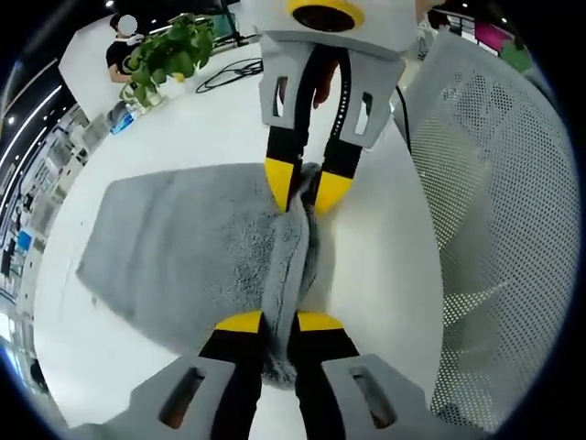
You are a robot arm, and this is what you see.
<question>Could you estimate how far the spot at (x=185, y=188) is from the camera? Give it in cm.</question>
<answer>18.4 centimetres</answer>
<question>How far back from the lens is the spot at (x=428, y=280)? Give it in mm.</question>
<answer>113 millimetres</answer>
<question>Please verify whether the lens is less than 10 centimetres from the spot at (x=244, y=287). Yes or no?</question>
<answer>no</answer>
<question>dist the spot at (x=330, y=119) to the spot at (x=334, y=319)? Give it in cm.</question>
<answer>23.7 centimetres</answer>
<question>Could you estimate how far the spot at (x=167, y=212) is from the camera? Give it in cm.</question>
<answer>17.1 centimetres</answer>
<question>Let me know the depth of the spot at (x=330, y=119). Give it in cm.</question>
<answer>23.0 centimetres</answer>
